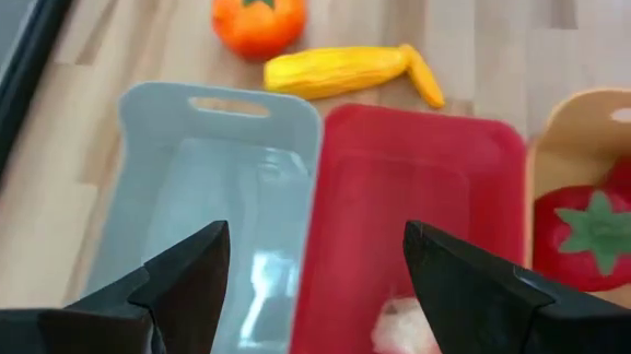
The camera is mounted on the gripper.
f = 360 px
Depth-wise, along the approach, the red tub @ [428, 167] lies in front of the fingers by 17.1 cm.
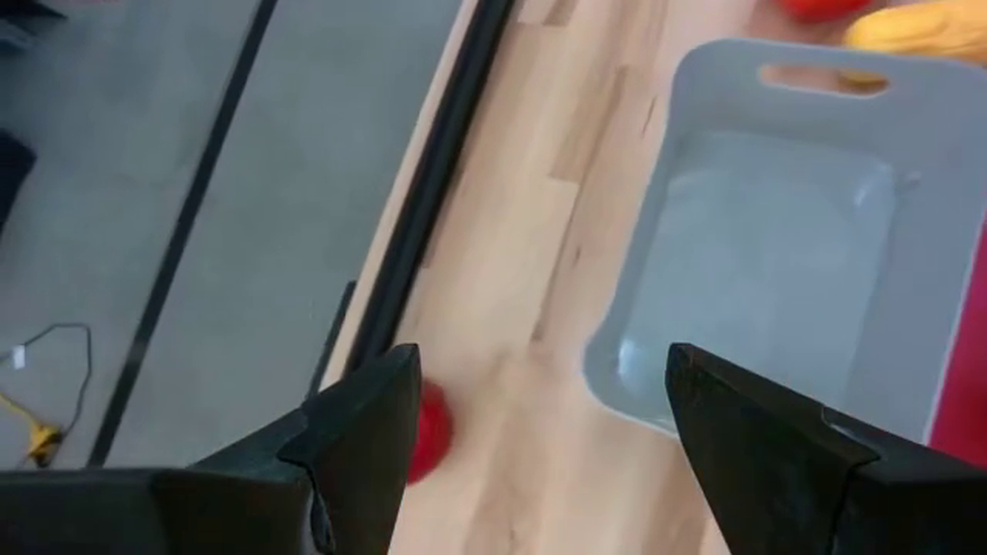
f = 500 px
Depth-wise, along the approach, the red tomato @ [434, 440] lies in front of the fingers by 14.7 cm.
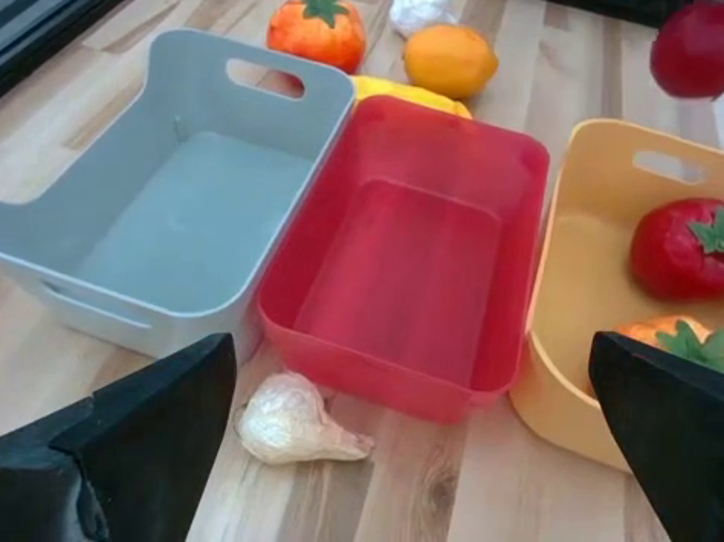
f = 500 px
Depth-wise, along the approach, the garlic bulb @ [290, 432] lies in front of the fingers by 9.1 cm.
